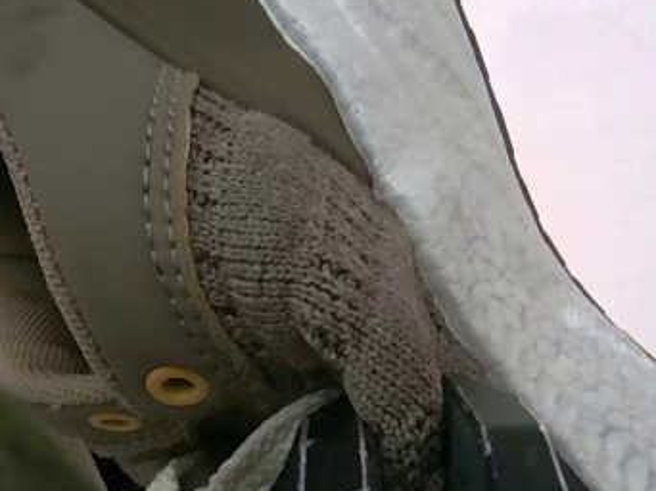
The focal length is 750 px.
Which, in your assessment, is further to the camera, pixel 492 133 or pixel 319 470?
pixel 492 133

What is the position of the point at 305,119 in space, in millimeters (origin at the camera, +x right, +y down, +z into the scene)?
(-3, -16, 99)

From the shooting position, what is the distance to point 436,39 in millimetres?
124

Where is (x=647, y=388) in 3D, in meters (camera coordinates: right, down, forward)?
(0.044, 0.019, 0.100)

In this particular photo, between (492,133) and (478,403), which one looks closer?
(478,403)

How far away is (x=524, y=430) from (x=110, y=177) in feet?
0.177

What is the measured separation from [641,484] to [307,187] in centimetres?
5.4

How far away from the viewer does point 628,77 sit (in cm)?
62.9

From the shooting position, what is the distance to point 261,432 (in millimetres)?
87

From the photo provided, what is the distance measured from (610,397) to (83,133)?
7.4cm

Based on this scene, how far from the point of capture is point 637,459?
0.090 metres

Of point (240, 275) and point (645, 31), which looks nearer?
point (240, 275)

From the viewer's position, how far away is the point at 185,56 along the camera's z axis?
0.098 metres

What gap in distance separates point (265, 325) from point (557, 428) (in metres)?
0.039

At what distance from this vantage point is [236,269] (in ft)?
0.276

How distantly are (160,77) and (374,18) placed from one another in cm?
3.8

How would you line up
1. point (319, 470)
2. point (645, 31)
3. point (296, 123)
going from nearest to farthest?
point (319, 470), point (296, 123), point (645, 31)

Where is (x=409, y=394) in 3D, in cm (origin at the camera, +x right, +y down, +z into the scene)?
(0.9, 1.6, 8.2)

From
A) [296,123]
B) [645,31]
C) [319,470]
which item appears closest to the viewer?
[319,470]

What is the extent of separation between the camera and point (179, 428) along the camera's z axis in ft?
0.328

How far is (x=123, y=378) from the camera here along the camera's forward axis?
92 mm

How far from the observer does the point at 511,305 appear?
0.102 meters
